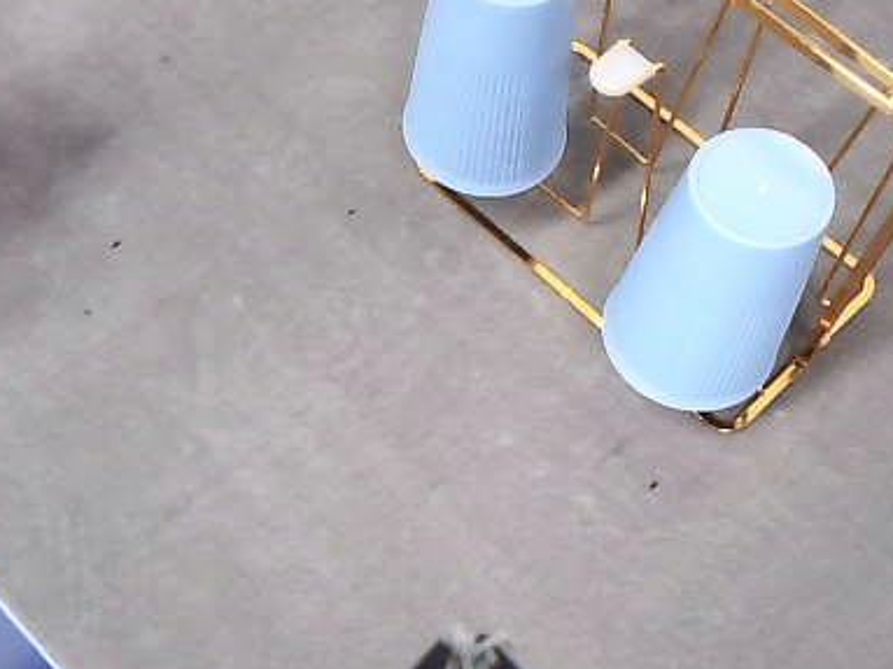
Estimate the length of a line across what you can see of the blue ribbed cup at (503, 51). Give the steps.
Physical size ≈ 6.4 cm
Edges: (420, 46), (569, 55)
Apparent size = √((569 - 420)² + (55 - 46)²) = 149 px
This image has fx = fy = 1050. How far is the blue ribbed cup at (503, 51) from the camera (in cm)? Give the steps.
Depth = focal length · physical size / apparent size = 1050 · 6.4 / 149 = 45.1 cm
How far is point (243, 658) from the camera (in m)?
0.464
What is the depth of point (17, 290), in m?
0.527
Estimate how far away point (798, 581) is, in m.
0.491
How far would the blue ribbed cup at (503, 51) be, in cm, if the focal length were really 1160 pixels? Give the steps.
Depth = focal length · physical size / apparent size = 1160 · 6.4 / 149 = 49.8 cm
